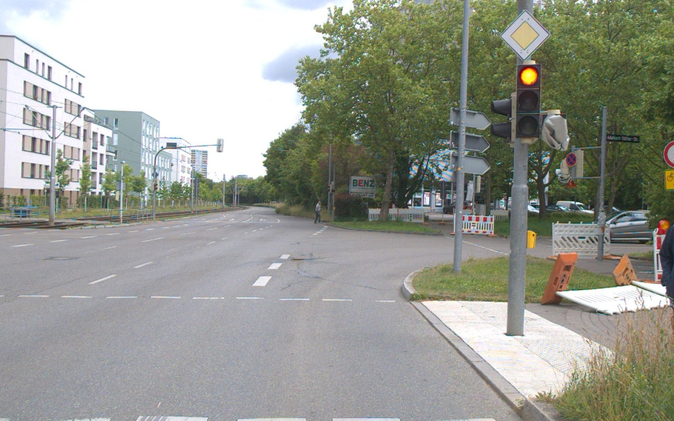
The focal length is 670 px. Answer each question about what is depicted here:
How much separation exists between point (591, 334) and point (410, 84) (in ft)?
119

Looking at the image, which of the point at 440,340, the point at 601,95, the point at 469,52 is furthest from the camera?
the point at 601,95

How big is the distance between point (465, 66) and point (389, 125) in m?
31.8

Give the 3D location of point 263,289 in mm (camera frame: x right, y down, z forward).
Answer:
(-1319, 1342, 12032)

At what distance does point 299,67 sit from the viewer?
43904 millimetres

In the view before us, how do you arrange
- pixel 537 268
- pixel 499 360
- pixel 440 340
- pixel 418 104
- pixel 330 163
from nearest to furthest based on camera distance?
pixel 499 360 → pixel 440 340 → pixel 537 268 → pixel 418 104 → pixel 330 163

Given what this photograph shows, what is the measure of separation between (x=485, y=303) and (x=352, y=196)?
43463 millimetres

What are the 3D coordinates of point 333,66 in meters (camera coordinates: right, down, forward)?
(-0.24, -9.00, 43.89)

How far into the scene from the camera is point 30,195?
76602 millimetres

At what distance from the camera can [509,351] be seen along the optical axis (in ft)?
23.3

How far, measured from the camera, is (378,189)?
45.7 metres

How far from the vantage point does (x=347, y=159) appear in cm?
5965

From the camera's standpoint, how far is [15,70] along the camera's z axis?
71508 millimetres

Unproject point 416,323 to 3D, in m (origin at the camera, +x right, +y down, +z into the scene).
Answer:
(1.06, 1.44, 9.00)

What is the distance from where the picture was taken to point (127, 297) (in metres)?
10.9

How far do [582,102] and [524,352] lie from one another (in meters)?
30.9

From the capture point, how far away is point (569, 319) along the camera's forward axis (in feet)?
30.4

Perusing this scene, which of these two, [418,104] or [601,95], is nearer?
[601,95]

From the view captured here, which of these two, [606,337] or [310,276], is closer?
[606,337]

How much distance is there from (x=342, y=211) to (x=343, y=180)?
5.08 meters

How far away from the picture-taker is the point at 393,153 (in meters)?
46.9

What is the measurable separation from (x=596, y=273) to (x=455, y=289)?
18.2 feet

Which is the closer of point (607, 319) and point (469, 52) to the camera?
point (607, 319)
